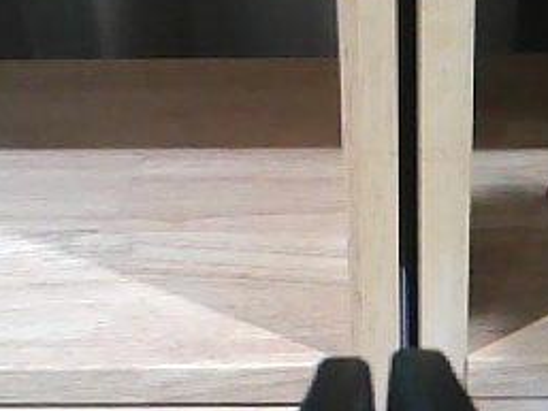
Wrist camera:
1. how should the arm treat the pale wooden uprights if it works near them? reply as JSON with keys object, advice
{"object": "pale wooden uprights", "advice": "approach slowly and avoid knocking or scraping the edges"}
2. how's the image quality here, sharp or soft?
a bit soft, low-res
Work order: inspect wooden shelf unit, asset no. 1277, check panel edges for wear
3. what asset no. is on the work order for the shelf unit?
1277
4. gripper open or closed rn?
nearly closed, small gap
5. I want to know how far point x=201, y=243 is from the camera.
The z-distance from the camera to point x=201, y=243 is 46.1 cm.
